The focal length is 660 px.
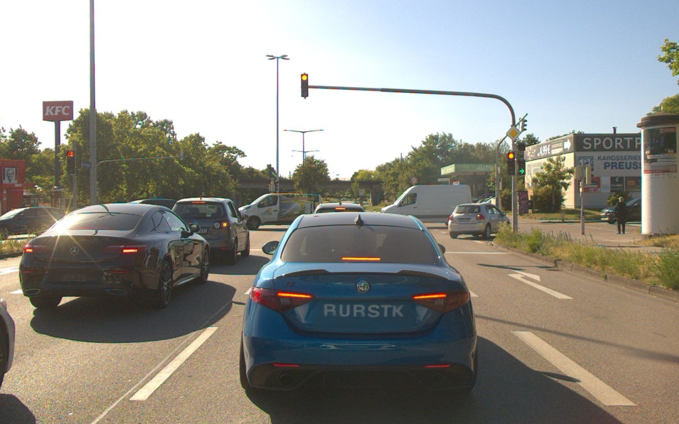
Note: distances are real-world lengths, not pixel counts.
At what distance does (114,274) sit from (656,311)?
7.68 meters

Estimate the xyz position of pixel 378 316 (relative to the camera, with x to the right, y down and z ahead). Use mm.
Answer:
(272, 694, 4623)

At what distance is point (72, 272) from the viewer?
861 cm

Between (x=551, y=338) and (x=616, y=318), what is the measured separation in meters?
1.86

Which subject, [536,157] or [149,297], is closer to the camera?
[149,297]

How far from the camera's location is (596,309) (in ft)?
32.4

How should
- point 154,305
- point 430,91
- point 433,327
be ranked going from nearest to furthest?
point 433,327, point 154,305, point 430,91

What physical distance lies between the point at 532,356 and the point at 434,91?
61.6 ft

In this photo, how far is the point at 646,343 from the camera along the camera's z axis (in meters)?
7.36

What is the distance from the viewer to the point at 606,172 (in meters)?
55.0

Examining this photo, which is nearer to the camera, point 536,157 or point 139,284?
point 139,284

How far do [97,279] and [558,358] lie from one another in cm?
557

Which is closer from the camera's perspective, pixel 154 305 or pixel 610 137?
pixel 154 305

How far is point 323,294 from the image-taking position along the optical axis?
180 inches

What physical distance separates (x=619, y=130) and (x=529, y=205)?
975 cm

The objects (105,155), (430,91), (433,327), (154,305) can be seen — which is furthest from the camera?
(105,155)

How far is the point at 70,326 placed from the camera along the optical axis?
8.22 metres

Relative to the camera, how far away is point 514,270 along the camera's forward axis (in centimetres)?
1545

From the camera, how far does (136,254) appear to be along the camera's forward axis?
853 centimetres

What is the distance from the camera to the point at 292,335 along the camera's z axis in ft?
14.9

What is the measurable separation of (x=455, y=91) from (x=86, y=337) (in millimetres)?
19418

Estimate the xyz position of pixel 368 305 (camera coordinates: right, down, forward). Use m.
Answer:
(0.20, 0.62, 4.58)

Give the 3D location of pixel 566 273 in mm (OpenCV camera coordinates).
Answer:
(5242, 1345, 15110)
